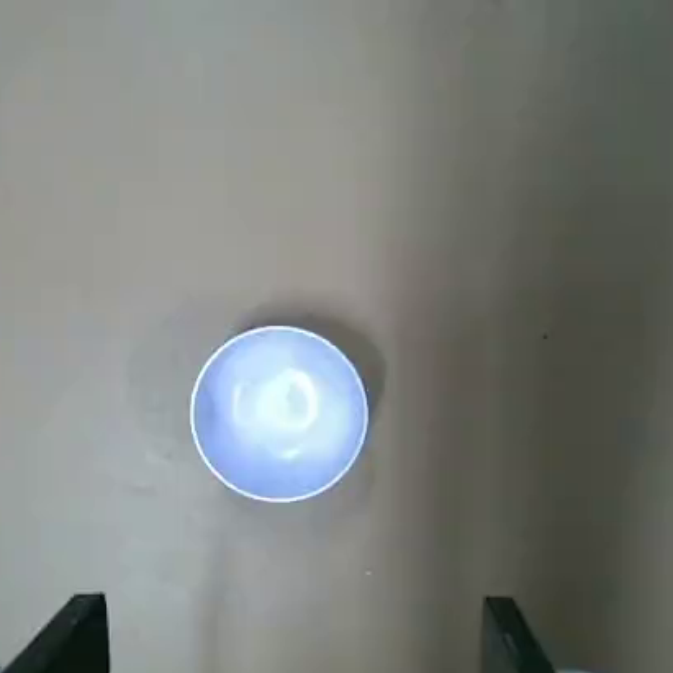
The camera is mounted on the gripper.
Query: the bowl located at (280, 406) less than 8 inches from the end effector fingertips
Answer yes or no.
Result: no
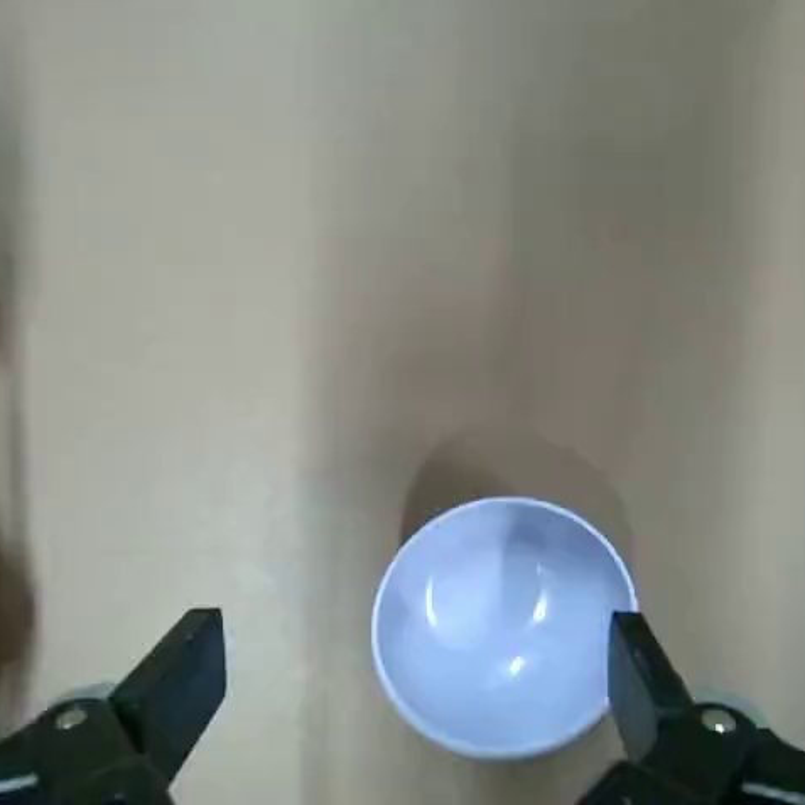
Query: the bowl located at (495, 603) less than 13 inches from the end effector fingertips
Answer yes or no.
Result: yes
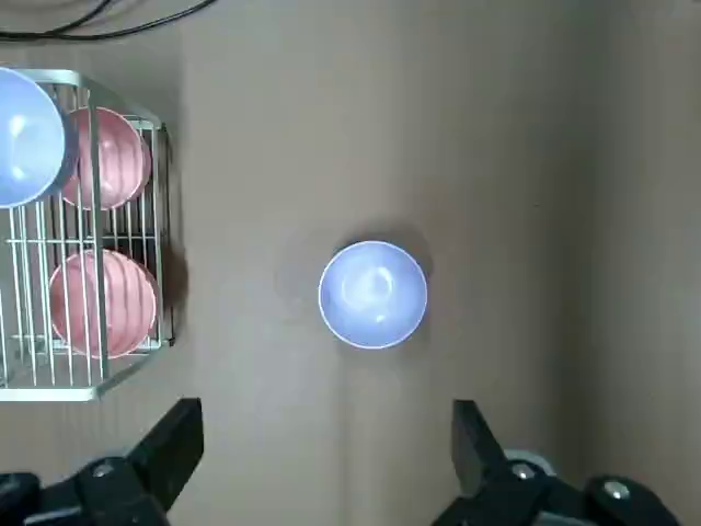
Query: the bowl located at (374, 289) less than 30 inches from the end effector fingertips
Answer yes or no.
Result: yes
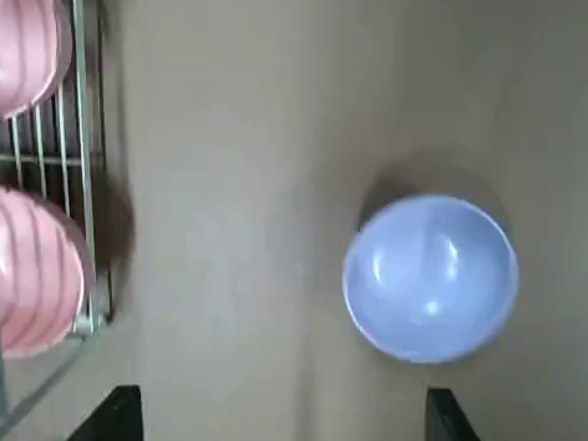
Query: the bowl located at (430, 265) less than 20 inches from the end effector fingertips
Answer yes or no.
Result: yes
